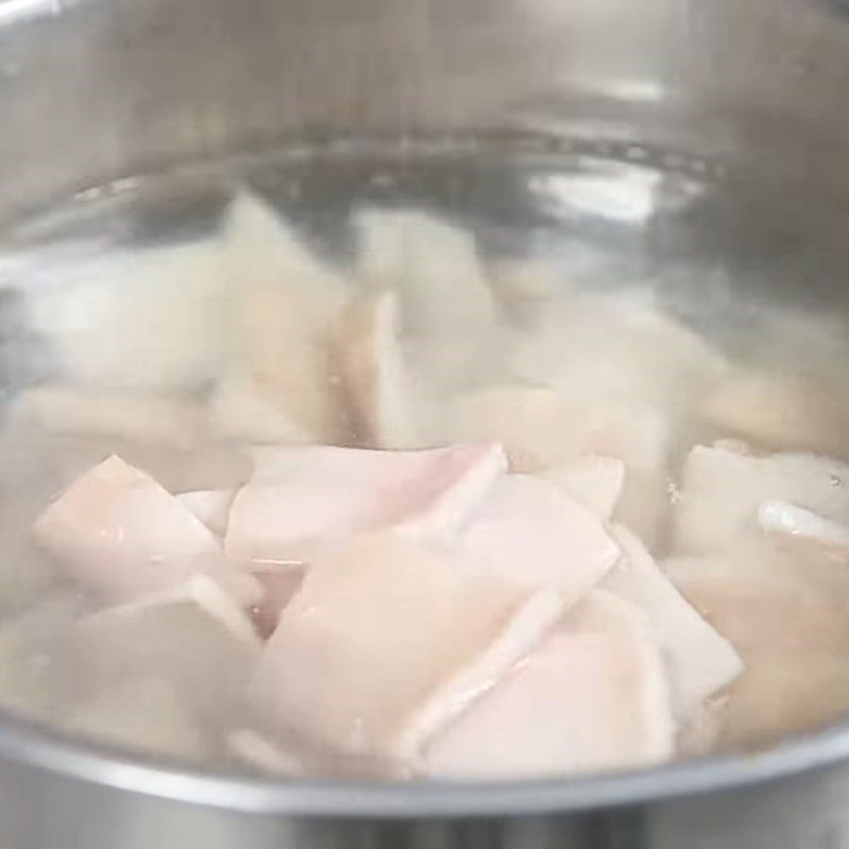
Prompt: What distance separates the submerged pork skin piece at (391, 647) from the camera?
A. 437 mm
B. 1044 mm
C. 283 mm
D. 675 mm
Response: A.

